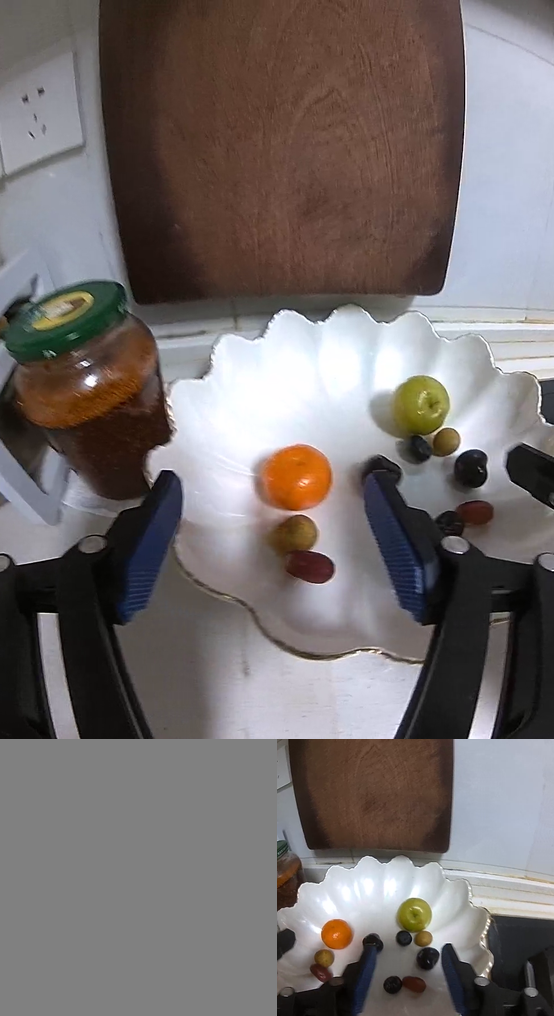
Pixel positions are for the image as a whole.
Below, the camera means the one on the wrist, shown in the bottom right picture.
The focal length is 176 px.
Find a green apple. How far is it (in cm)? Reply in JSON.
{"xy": [414, 914], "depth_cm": 22.8}
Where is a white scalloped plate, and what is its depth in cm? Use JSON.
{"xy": [377, 887], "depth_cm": 30.2}
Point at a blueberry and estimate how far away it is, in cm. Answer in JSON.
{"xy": [404, 938], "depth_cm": 23.0}
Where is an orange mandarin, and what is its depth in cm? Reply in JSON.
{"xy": [337, 933], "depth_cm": 21.9}
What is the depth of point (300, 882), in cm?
25.0
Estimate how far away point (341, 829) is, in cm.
25.7
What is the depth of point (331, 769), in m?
0.188
